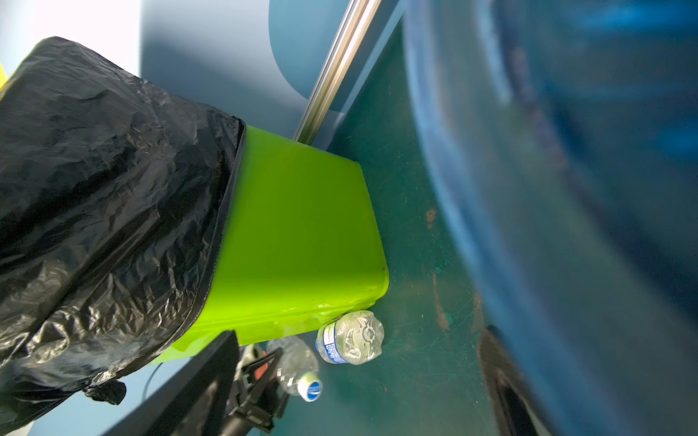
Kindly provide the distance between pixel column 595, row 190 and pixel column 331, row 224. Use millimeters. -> Looks like 247 mm.
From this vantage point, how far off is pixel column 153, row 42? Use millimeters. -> Roughly 347 mm from the viewpoint.
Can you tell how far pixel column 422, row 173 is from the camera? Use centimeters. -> 30.8 cm, roughly.
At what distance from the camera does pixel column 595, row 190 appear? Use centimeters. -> 17.2 cm from the camera.
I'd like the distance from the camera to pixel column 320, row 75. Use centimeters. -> Maybe 39.3 cm.
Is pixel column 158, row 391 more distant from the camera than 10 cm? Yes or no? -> No.
